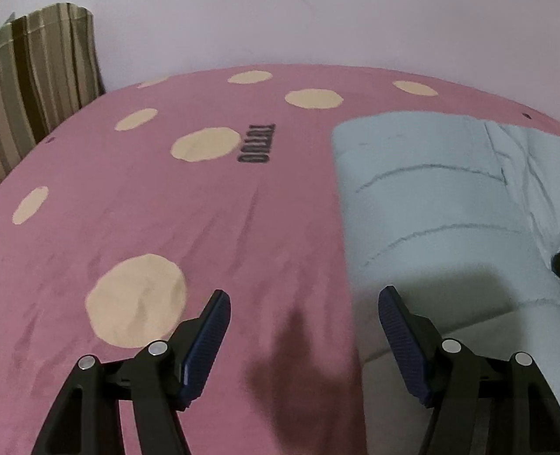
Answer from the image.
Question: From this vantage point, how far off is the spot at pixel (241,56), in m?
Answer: 0.668 metres.

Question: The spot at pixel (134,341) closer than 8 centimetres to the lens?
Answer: No.

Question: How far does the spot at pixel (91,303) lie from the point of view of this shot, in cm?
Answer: 19.3 centimetres.

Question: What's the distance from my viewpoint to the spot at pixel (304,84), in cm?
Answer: 51.0 centimetres.

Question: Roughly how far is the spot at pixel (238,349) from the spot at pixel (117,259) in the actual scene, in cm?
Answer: 15.3 centimetres.

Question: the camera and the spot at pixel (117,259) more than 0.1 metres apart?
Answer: Yes.

